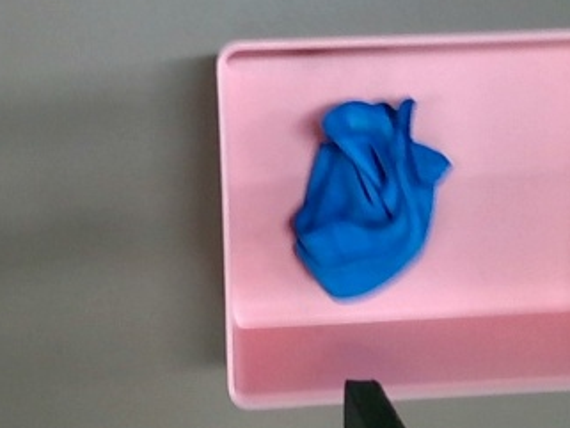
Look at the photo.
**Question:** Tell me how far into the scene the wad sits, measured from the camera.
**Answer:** 49.4 centimetres.

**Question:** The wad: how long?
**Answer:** 15.1 centimetres.

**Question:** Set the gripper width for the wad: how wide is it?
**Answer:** 9.6 centimetres.

